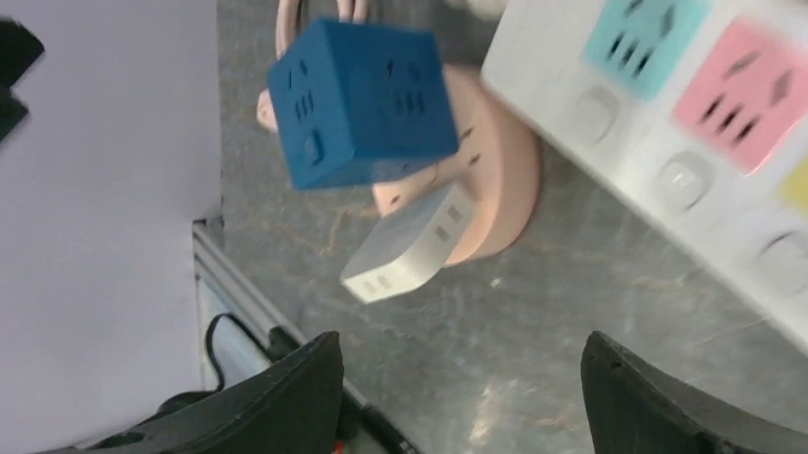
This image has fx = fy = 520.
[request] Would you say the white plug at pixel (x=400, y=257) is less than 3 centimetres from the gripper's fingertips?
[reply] No
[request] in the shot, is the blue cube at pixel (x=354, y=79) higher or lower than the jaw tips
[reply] Higher
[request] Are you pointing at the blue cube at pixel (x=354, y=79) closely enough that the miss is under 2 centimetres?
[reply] No
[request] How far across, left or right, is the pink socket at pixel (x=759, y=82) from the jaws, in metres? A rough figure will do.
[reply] Right by 0.09 metres
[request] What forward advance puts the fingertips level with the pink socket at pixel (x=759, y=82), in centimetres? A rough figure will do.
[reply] 6 centimetres
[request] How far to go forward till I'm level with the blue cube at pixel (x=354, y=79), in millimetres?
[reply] 115 millimetres
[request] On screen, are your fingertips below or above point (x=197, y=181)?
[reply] Below
